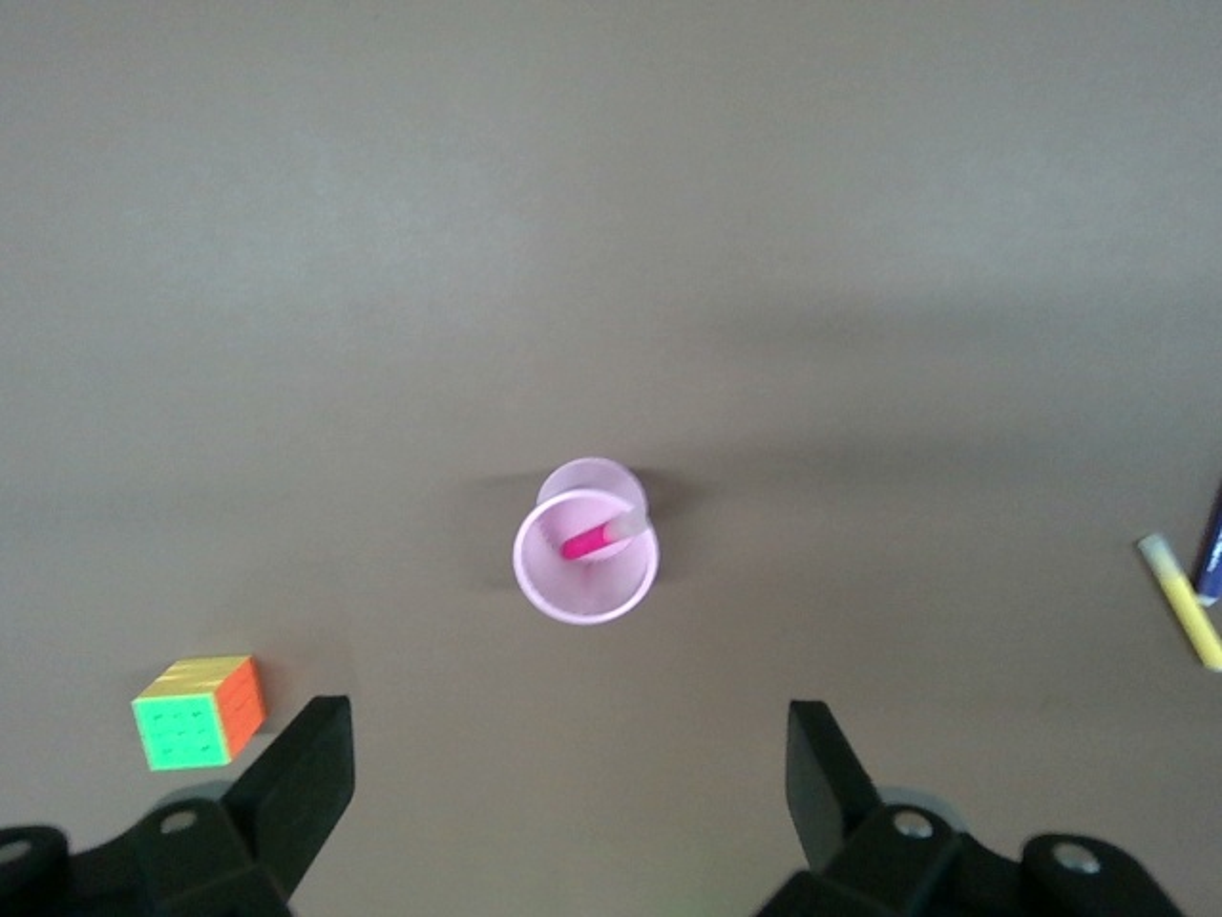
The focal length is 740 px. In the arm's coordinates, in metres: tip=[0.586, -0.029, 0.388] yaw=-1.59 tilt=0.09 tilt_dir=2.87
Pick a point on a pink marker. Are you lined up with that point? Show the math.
Pink marker: pixel (625, 526)
Where the gripper would land: (614, 457)
Error right in the image ≈ 0.008 m
Error up in the image ≈ -0.026 m
Image right, in the arm's axes = (cos(yaw), sin(yaw)) = (cos(-1.59), sin(-1.59)) = (-0.019, -1.000)
Image up, in the arm's axes = (-sin(yaw), cos(yaw)) = (1.000, -0.019)
Move = error right × image right + error up × image up = 0.008 × (-0.019, -1.000) + (-0.026) × (1.000, -0.019) = (-0.026, -0.008) m
New position = tip + move = (0.586, -0.029) + (-0.026, -0.008) = (0.560, -0.037) m
Distance to move = √((-0.026)² + (-0.008)²) = 0.027 m
Lined up (within 0.02 m)? 0.027 ≥ 0.02, so no
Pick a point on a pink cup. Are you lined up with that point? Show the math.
Pink cup: pixel (600, 587)
Where the gripper would land: (614, 457)
Error right in the image ≈ -0.010 m
Error up in the image ≈ -0.083 m
Image right, in the arm's axes = (cos(yaw), sin(yaw)) = (cos(-1.59), sin(-1.59)) = (-0.019, -1.000)
Image up, in the arm's axes = (-sin(yaw), cos(yaw)) = (1.000, -0.019)
Move = error right × image right + error up × image up = -0.010 × (-0.019, -1.000) + (-0.083) × (1.000, -0.019) = (-0.083, 0.012) m
New position = tip + move = (0.586, -0.029) + (-0.083, 0.012) = (0.503, -0.017) m
Distance to move = √((-0.083)² + 0.012²) = 0.084 m
Lined up (within 0.02 m)? 0.084 ≥ 0.02, so no
